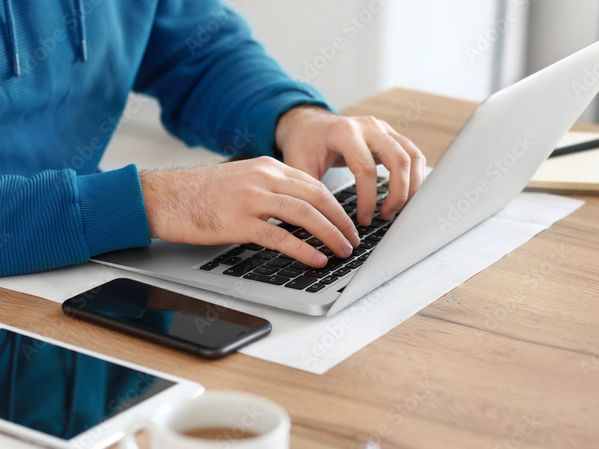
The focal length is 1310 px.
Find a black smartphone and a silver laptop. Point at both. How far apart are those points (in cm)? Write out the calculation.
Black smartphone: pixel (167, 318), depth: about 91.3 cm
Silver laptop: pixel (428, 212), depth: about 94.3 cm
Difference across the image: about 19.9 cm
Depth difference = 94.3 - 91.3 = 3.0 cm
Straight-line distance = sqrt(difference across the image^2 + depth difference^2) = sqrt(19.9^2 + 3.0^2) = 20.1 cm
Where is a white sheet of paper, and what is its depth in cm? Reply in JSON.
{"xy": [347, 323], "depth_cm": 91.7}
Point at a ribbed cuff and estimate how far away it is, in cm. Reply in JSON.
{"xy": [112, 210], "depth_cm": 101.4}
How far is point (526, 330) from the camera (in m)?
0.919
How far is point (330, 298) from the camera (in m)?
0.933
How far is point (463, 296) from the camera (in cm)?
96.5
